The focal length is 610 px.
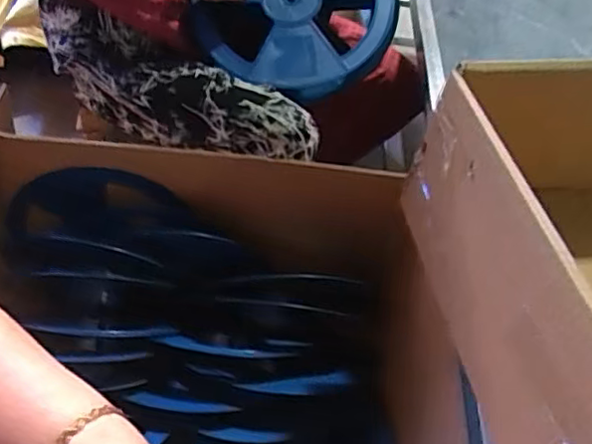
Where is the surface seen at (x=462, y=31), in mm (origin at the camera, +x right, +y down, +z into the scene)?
(300, -350, 1142)

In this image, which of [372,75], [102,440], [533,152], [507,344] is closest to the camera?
[102,440]

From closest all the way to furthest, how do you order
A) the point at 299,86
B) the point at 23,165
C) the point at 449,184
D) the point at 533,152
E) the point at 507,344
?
the point at 507,344 < the point at 449,184 < the point at 533,152 < the point at 23,165 < the point at 299,86

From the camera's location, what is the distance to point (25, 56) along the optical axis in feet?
4.284

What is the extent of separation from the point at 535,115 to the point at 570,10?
2.127 ft

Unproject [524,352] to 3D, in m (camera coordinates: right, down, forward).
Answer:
(0.179, 0.102, 0.524)

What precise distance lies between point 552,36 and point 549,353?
2.829 ft

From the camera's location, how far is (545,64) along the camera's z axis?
0.663m

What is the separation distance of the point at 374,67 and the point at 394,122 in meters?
0.116

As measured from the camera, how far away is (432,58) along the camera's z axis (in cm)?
107.6

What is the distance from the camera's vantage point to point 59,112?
4.472 ft

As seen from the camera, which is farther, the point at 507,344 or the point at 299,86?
the point at 299,86

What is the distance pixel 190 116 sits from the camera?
2.971 ft

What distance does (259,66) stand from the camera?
38.81 inches

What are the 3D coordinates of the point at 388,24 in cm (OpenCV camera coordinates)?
(15.0, -32.6, 101.0)

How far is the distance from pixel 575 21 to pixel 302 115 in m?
0.651

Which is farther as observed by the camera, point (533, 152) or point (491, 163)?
point (533, 152)

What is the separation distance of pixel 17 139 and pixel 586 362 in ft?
2.390

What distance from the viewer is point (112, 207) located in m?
0.912

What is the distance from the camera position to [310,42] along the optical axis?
97.2 cm

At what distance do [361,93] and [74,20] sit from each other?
51.6 centimetres

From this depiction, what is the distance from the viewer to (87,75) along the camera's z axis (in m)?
0.970

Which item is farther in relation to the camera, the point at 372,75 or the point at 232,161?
the point at 372,75
